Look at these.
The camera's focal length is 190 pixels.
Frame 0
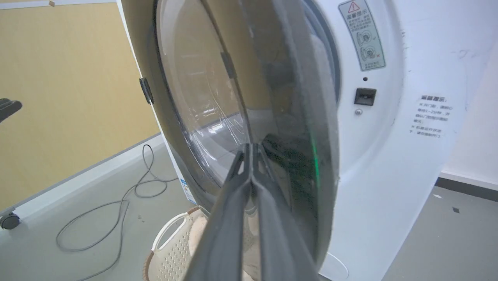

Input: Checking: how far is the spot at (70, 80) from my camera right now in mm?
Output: Roughly 771 millimeters.
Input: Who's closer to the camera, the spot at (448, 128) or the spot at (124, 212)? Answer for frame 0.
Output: Should be the spot at (448, 128).
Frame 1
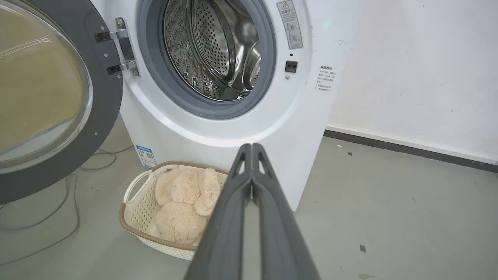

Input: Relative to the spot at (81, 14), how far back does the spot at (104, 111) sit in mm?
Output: I'd say 120 millimeters.
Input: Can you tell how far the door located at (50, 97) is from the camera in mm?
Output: 382 millimeters.
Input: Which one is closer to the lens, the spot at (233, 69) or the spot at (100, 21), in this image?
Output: Should be the spot at (100, 21).
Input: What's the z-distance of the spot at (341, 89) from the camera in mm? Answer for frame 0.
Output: It's roughly 267 millimeters from the lens.
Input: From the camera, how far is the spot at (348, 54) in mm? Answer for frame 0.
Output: 241 millimeters.
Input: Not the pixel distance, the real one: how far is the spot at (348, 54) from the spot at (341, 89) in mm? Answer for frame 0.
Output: It comes to 46 millimeters.
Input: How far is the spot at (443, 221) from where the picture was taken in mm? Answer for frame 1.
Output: 642 millimeters, roughly.
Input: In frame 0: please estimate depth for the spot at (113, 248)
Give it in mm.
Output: The spot at (113, 248) sits about 629 millimeters away.
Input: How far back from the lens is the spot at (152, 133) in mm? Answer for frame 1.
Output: Around 617 millimeters.
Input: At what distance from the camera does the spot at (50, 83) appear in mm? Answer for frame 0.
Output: Looks like 721 millimeters.
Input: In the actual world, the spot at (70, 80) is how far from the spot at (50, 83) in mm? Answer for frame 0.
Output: 68 millimeters
